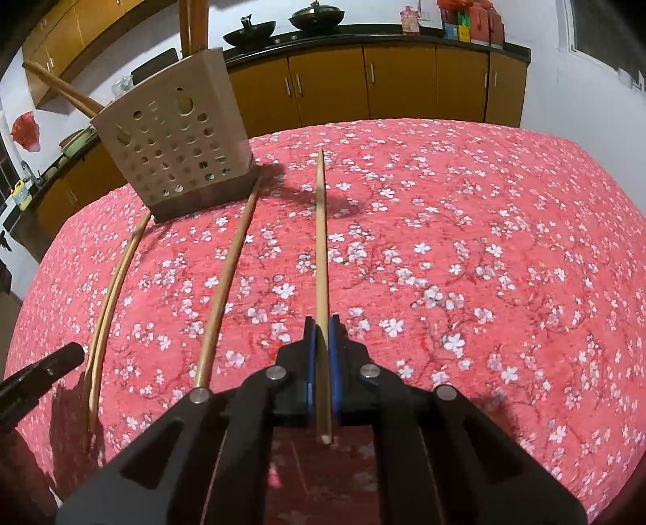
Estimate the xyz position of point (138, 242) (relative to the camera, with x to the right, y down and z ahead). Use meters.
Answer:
(-0.199, -0.022, 0.216)

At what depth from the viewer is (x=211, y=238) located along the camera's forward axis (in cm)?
19.4

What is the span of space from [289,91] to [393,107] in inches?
22.43

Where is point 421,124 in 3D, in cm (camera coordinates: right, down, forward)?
(14.1, -19.7, 29.0)

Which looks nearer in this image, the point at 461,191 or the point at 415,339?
the point at 415,339

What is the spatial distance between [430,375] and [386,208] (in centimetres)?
12.7

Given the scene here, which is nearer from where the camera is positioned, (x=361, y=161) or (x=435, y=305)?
(x=435, y=305)

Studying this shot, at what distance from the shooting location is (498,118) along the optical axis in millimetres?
1129

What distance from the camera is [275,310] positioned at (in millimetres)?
143

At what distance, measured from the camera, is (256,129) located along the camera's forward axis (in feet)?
3.86

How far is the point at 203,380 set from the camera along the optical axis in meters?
0.12

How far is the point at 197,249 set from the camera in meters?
0.19

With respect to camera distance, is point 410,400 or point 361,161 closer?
point 410,400

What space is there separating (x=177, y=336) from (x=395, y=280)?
0.14 metres

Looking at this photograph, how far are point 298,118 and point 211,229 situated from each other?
121.7cm

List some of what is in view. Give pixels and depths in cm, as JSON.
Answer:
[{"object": "red cloth", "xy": [485, 242], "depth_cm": 14.9}]

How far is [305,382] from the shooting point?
7.6 cm

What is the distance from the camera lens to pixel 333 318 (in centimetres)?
11.5
